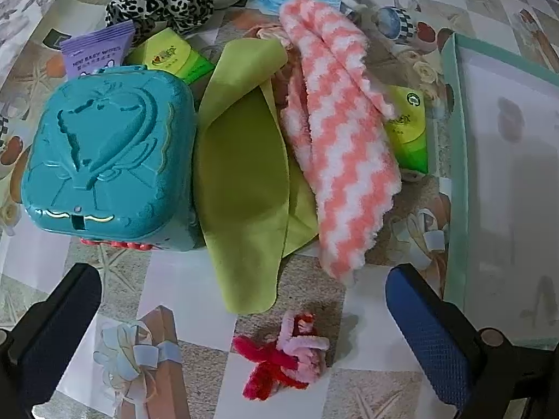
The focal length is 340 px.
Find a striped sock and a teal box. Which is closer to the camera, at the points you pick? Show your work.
Striped sock: pixel (334, 145), depth ≈ 17.5 cm
Teal box: pixel (110, 156), depth ≈ 13.3 cm
Comparison: 13.3 < 17.5
Answer: teal box
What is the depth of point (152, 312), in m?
0.193
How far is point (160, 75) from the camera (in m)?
0.151
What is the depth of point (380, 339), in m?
0.175
